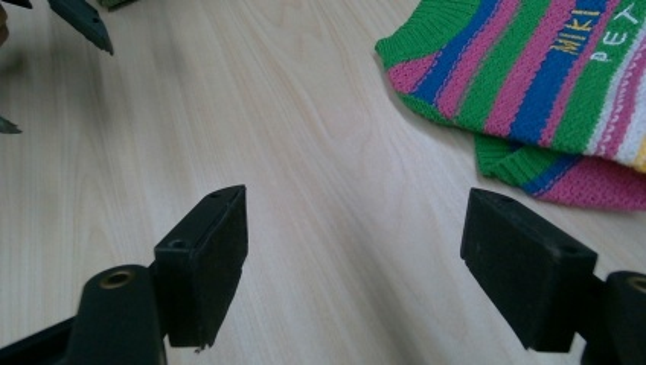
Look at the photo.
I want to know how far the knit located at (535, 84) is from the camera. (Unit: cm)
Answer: 18.6
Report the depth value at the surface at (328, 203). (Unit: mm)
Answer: 190
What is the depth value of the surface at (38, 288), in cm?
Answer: 19.9
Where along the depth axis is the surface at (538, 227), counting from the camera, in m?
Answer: 0.074
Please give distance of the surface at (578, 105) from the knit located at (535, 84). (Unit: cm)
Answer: 2.4
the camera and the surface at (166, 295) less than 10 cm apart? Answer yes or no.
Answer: Yes
